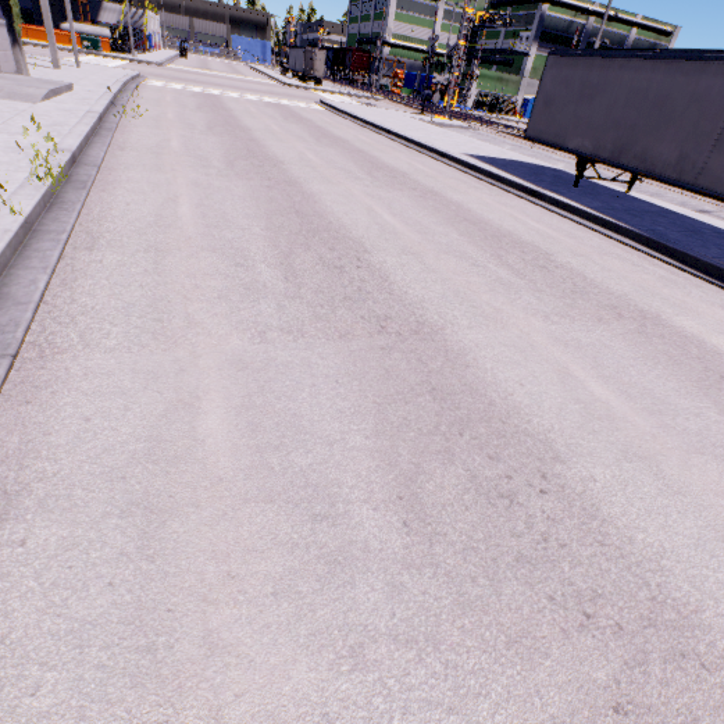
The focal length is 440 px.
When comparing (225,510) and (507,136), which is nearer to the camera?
(225,510)

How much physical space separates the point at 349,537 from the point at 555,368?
314 cm

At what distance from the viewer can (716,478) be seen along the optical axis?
11.8 ft

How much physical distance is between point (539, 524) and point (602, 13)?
266 feet

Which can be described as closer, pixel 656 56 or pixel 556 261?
pixel 556 261

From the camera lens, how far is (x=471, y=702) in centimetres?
208

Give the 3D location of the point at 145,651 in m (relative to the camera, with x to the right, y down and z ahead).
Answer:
(-1.00, 1.33, 2.11)

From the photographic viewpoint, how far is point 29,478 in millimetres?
2809

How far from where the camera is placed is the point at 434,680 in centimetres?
214

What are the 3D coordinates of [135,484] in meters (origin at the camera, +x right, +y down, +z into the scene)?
(-1.42, 0.77, 2.87)

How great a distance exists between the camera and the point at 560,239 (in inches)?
370

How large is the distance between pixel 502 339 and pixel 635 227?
755 cm

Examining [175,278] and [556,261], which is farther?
[556,261]

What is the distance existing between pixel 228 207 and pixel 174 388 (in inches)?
208

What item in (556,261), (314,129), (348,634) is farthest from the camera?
(314,129)

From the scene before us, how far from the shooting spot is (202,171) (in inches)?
391

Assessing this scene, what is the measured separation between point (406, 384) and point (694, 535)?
2.44 meters

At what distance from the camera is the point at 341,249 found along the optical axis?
22.9 ft

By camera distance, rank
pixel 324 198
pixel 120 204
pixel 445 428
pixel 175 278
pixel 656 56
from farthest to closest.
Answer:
pixel 656 56 > pixel 324 198 > pixel 120 204 > pixel 175 278 > pixel 445 428

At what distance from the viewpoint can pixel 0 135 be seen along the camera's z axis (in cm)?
895

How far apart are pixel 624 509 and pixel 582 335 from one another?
290cm

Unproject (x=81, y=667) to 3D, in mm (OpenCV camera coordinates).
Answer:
(-1237, 1350, 2031)

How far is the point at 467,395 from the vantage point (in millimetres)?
4141
